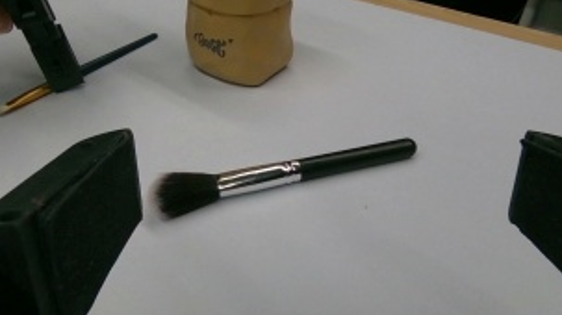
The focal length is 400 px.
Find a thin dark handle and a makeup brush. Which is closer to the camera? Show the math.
Thin dark handle: pixel (336, 162), depth: about 22.7 cm
Makeup brush: pixel (186, 189), depth: about 20.4 cm
Compare the depths: 20.4 < 22.7
Closer: makeup brush
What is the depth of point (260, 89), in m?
0.308
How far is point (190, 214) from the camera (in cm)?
20.9
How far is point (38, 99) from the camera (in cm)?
29.4
